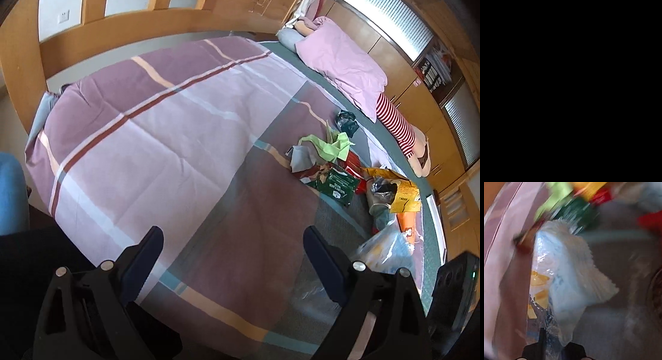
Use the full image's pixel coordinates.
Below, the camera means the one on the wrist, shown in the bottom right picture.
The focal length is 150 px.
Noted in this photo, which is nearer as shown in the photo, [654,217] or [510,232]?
[654,217]

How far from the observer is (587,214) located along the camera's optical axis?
20.1 centimetres

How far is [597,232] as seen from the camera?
198mm

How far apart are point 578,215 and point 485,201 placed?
1.740ft

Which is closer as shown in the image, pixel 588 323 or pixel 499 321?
pixel 588 323

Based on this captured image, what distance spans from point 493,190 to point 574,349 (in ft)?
2.334

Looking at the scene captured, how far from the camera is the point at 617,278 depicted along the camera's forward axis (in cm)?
15.8

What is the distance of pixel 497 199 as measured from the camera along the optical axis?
542mm

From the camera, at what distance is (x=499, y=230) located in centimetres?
39.9

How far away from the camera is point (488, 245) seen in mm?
410

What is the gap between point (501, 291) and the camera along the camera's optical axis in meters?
0.271

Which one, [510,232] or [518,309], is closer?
[518,309]

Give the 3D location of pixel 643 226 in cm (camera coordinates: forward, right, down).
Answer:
(16.4, 8.6, -5.5)

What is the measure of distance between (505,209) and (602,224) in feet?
1.308

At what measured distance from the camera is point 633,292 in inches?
5.64

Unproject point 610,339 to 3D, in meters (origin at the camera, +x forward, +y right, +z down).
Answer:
(0.136, 0.039, 0.066)

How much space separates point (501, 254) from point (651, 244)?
0.313m
